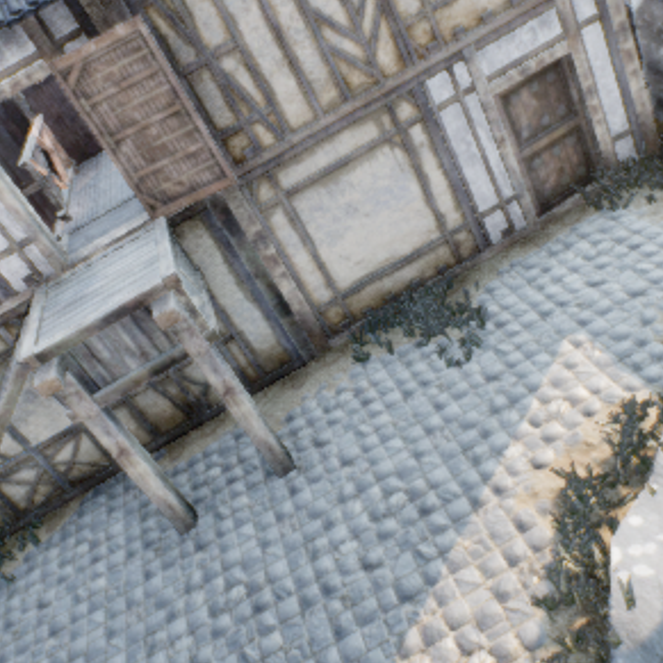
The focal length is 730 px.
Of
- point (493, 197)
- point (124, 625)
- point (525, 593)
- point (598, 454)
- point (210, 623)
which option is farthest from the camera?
point (493, 197)

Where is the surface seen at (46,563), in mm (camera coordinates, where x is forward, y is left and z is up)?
(9945, 3798, -3039)

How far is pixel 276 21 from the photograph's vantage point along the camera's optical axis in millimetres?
8294

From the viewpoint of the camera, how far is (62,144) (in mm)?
13337

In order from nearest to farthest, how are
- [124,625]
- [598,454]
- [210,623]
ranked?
1. [598,454]
2. [210,623]
3. [124,625]

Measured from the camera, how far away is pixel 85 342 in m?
7.71

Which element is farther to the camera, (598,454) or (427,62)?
(427,62)

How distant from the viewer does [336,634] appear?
725 cm

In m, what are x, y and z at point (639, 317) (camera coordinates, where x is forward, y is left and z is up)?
(8.52, -3.53, 0.20)

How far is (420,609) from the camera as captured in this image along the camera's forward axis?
23.1 ft

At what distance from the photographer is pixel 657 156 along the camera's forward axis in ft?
34.7

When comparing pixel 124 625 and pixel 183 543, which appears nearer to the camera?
pixel 124 625

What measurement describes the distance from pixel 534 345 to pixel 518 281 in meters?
1.35

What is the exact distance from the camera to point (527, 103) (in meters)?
9.78

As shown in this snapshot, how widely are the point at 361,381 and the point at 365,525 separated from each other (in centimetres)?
230

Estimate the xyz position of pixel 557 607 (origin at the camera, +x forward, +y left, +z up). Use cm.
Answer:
(649, -190, -229)

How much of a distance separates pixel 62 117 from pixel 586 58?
30.0 feet

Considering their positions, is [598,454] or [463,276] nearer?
[598,454]

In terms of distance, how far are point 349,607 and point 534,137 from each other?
6.56m

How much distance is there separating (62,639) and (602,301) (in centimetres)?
754

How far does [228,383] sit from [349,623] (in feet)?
9.06

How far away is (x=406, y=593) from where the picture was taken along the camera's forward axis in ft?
23.7

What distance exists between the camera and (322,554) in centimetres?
802
